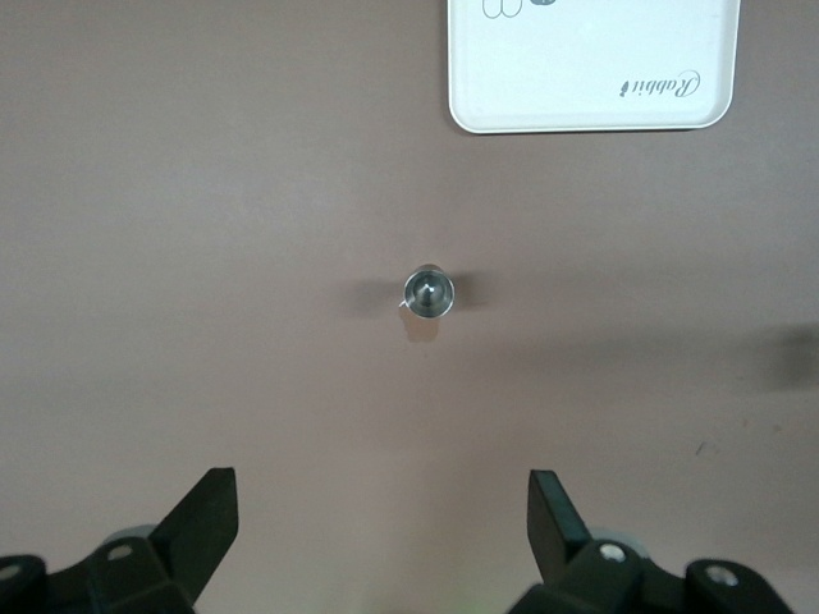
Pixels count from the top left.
The small shiny metal cup at pixel (428, 288) is positioned to the gripper's right.
In the gripper's frame, the small shiny metal cup at pixel (428, 288) sits relative to its pointing line, up or down, at 57 mm up.
Along the gripper's pointing direction, the small shiny metal cup at pixel (428, 288) lies ahead of the fingertips by 344 mm.
